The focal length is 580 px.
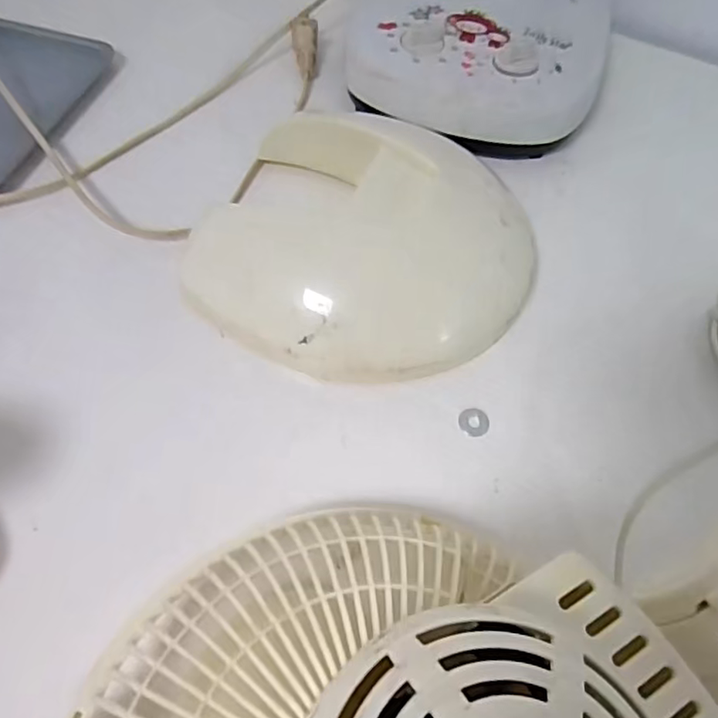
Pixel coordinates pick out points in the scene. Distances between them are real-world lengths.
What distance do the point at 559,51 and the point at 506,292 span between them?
206 mm

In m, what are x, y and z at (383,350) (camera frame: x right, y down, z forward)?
(0.013, -0.005, 0.301)

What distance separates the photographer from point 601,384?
1.039ft

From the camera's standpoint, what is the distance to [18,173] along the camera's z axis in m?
0.37

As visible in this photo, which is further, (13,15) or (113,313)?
(13,15)

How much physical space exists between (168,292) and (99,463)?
0.336 ft

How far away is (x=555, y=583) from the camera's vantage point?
0.513 feet

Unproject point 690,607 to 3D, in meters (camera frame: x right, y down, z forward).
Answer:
(0.102, 0.077, 0.178)

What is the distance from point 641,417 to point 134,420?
10.41 inches

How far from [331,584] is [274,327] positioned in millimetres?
142

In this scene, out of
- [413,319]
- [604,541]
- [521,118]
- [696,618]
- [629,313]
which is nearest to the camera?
[696,618]

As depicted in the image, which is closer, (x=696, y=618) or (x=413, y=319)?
(x=696, y=618)

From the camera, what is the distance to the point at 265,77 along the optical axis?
0.44m

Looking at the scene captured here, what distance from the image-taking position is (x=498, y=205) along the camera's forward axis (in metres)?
0.33

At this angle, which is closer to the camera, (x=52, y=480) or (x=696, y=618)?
(x=696, y=618)

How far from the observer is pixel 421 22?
413 millimetres

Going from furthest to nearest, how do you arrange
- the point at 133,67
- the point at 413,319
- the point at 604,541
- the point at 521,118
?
the point at 133,67
the point at 521,118
the point at 413,319
the point at 604,541

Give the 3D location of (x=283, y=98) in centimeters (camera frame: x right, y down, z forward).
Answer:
(-5.7, -19.6, 43.6)

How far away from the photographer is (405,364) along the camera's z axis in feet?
1.00

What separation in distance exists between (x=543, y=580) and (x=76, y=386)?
0.862 ft

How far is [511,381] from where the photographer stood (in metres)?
0.32

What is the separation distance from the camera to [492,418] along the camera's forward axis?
0.31 m

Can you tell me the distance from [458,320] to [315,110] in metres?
0.24
